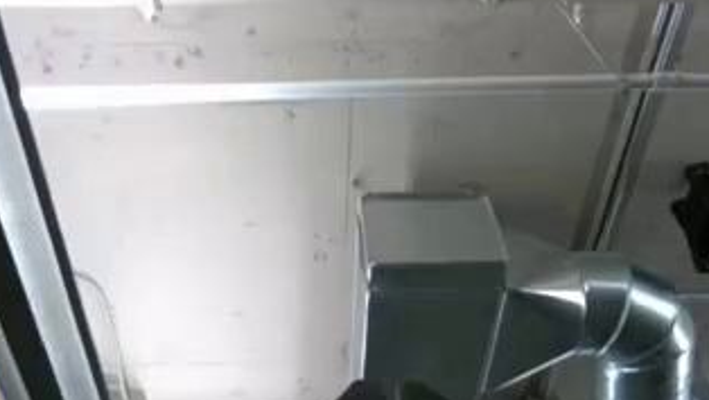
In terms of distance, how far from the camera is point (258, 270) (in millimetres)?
2345

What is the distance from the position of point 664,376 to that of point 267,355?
130.7 centimetres

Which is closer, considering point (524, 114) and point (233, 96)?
point (233, 96)

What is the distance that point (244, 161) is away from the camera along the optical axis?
2110 mm

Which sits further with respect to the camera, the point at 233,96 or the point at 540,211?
the point at 540,211

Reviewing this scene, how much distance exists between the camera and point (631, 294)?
2.031m

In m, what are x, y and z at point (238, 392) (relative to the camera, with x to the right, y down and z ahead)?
(-0.442, 0.727, 2.695)

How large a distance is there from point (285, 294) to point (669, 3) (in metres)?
1.387

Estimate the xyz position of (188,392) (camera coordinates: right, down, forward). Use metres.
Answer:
(-0.629, 0.725, 2.680)

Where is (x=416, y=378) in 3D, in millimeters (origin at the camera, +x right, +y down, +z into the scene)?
(179, 521, 2097)

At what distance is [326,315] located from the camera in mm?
2486

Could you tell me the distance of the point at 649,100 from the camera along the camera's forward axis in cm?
206.6

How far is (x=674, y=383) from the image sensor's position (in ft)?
7.084

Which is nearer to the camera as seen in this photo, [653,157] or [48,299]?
[48,299]

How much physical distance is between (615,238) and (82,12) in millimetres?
1680

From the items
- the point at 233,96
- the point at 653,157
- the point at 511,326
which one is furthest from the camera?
the point at 653,157

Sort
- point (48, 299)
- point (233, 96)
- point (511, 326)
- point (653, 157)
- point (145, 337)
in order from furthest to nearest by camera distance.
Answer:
point (145, 337) → point (653, 157) → point (511, 326) → point (233, 96) → point (48, 299)

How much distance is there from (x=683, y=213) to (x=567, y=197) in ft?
1.098

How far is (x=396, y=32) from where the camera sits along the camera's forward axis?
1.880 metres

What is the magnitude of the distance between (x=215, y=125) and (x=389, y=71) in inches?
19.63

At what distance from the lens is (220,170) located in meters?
2.120

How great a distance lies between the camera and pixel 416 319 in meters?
1.940

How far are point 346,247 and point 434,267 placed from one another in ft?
1.717
